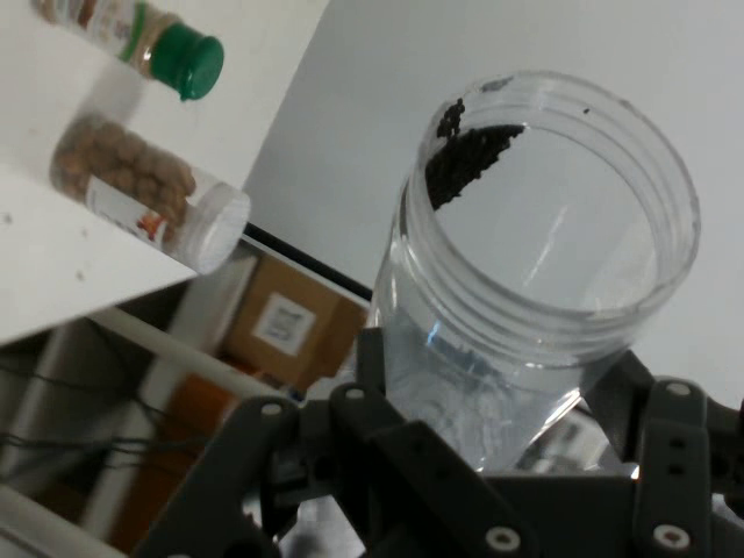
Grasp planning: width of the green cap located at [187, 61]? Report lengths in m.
Around 0.037 metres, I'd say.
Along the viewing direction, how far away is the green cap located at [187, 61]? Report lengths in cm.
About 36.8 centimetres.
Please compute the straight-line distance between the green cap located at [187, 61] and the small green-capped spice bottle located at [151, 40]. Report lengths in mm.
About 22 millimetres apart.
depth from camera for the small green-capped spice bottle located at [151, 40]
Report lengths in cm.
I'd estimate 37.0 centimetres.
